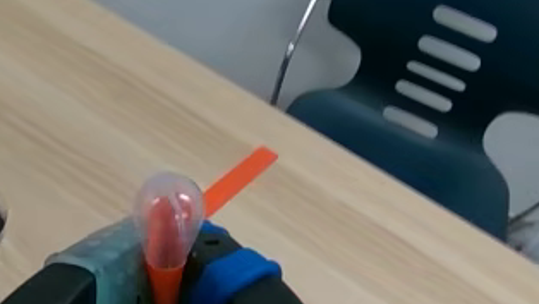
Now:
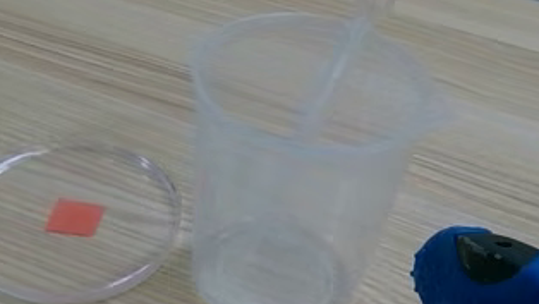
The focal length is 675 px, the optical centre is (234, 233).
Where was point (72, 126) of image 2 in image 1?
out of view
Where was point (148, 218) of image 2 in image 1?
out of view
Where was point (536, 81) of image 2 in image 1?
out of view
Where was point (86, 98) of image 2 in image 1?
out of view
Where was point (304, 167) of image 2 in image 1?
out of view
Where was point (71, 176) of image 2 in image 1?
out of view
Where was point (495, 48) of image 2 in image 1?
out of view
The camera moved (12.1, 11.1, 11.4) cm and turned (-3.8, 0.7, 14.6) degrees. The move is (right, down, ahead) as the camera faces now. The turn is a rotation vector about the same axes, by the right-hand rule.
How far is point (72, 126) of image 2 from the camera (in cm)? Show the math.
Same point in image 1: out of view, so can't triangulate
Depth by eye ≈ 32.6 cm
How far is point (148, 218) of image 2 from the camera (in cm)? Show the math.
Same point in image 1: out of view, so can't triangulate
Depth by eye ≈ 28.9 cm
